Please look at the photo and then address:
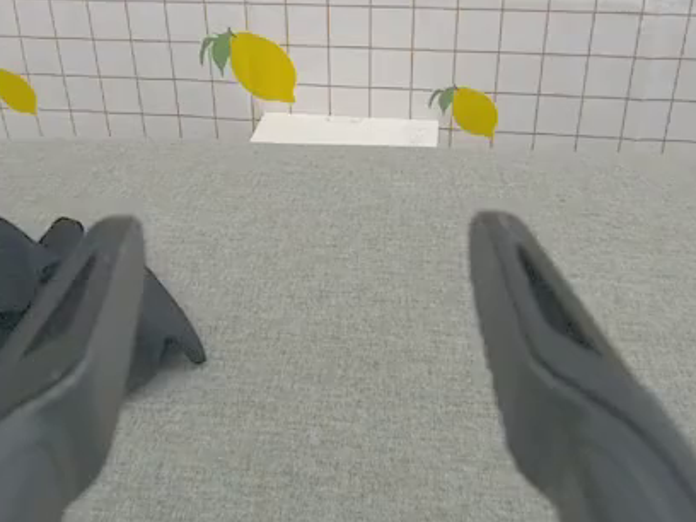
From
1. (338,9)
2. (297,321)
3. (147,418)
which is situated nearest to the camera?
(147,418)

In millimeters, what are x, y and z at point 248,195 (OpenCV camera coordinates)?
(-56, -37, 457)

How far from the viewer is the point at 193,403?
325 mm

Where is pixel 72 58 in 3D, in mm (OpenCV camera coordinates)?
(-352, -258, 1029)

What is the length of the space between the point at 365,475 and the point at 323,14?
75.9 centimetres

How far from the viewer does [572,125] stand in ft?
3.255

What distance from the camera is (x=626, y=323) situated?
0.358 meters

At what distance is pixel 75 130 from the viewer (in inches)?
42.59

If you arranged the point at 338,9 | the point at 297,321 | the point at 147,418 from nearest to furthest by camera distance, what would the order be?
the point at 147,418 < the point at 297,321 < the point at 338,9

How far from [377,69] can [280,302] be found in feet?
2.198

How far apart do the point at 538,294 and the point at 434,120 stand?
0.923 m

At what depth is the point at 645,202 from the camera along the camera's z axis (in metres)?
0.443

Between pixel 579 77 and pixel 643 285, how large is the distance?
64.8cm

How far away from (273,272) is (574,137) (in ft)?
2.259

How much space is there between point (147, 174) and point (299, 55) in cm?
55.4

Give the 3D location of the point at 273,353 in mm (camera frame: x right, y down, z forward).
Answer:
(-31, 37, 346)

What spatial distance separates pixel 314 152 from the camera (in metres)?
0.502

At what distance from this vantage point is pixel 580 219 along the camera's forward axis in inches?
16.85

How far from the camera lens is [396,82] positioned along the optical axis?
100.2 cm

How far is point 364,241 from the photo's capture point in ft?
1.358

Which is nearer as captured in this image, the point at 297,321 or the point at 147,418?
the point at 147,418
